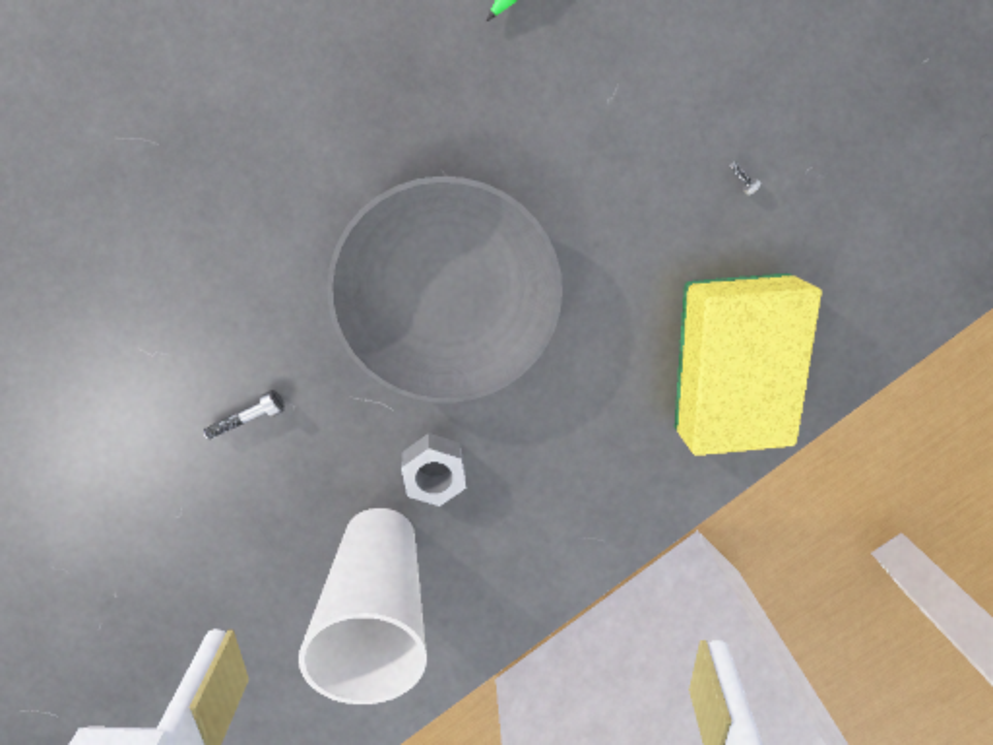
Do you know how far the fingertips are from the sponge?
287 millimetres

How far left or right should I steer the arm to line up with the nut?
left 42 millimetres

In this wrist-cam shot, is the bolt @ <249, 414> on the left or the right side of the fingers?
left

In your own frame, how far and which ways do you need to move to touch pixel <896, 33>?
right 212 millimetres; up 116 millimetres; forward 299 millimetres

